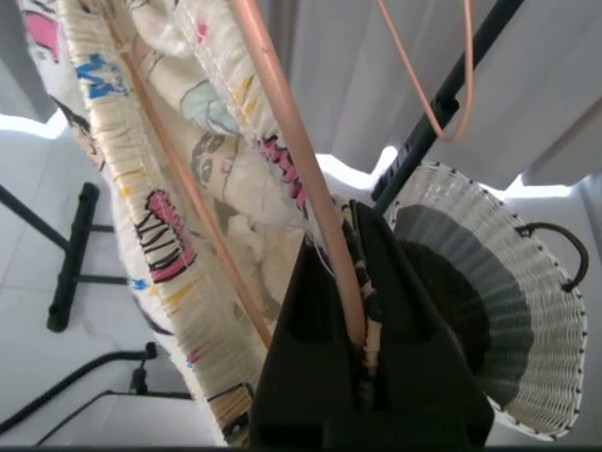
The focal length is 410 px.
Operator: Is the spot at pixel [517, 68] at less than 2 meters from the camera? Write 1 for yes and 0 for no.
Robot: 1
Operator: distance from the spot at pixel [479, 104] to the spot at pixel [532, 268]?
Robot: around 0.417 meters
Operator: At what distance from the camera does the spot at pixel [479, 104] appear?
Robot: around 0.958 meters
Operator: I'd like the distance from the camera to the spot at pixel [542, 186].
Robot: around 1.337 meters
